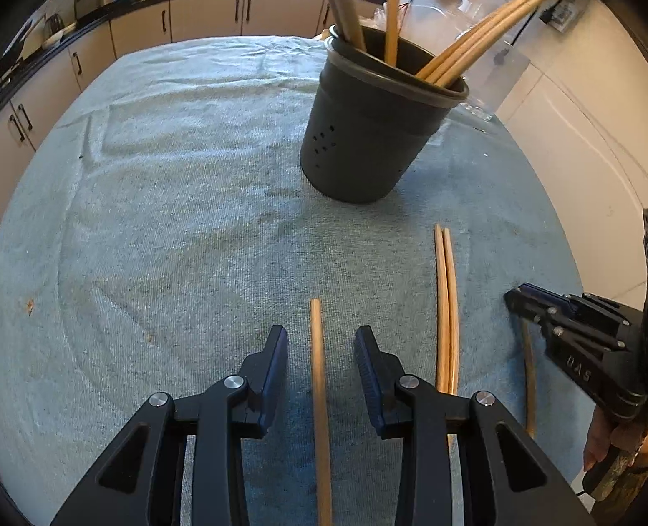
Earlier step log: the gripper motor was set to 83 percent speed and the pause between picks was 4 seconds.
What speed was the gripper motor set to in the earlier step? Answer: The gripper motor was set to 83 percent speed.
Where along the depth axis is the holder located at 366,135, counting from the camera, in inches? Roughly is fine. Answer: about 5 inches
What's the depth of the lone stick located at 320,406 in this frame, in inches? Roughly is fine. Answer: about 5 inches
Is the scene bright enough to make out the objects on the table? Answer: Yes, the scene is lit well enough to see the objects on the table clearly.
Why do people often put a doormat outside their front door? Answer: It lets people wipe dirt and moisture off their shoes before they come inside.
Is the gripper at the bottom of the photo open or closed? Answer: It is open.
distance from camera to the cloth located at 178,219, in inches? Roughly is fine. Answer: about 5 inches
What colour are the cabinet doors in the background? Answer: The cabinet doors are a light cream or beige colour.
